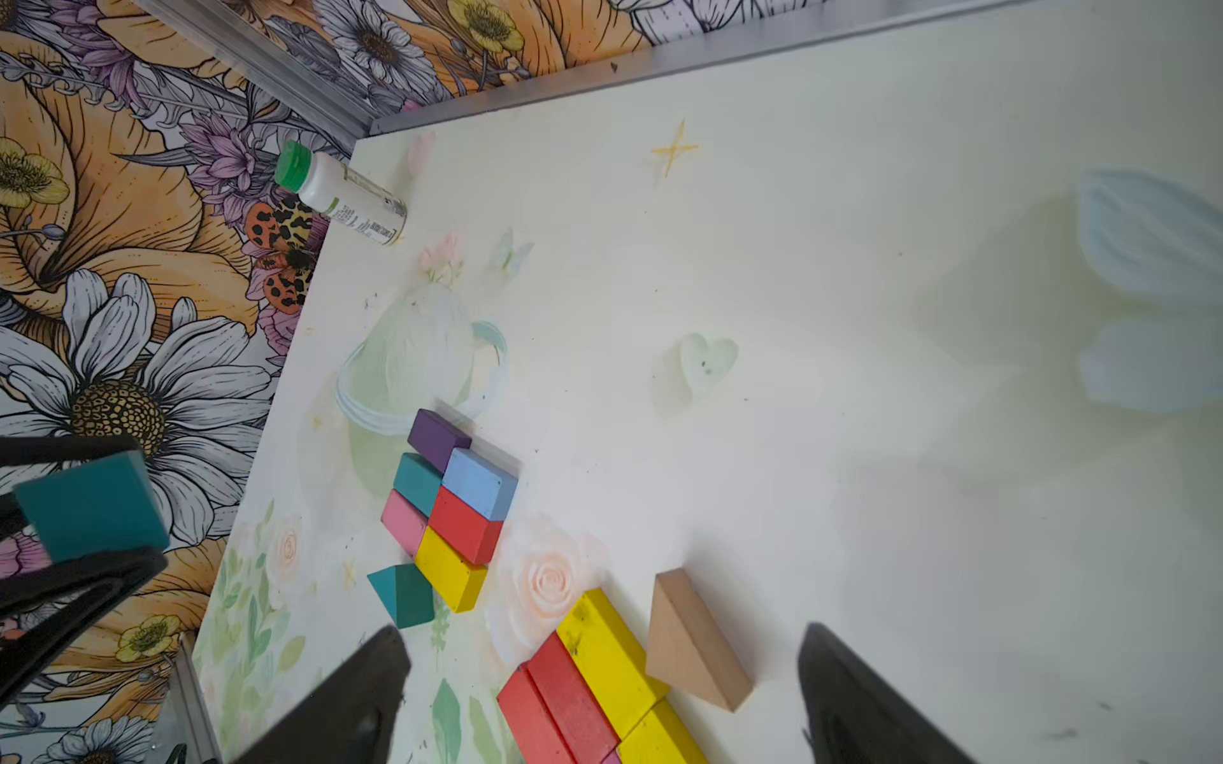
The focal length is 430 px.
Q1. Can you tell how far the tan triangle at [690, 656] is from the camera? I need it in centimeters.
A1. approx. 18.2 cm

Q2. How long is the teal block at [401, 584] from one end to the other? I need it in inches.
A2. approx. 1.8 in

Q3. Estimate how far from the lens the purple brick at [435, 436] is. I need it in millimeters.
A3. approx. 338 mm

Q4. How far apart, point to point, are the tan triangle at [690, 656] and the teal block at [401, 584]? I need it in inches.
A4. approx. 9.0 in

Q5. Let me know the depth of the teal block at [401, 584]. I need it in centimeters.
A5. approx. 31.5 cm

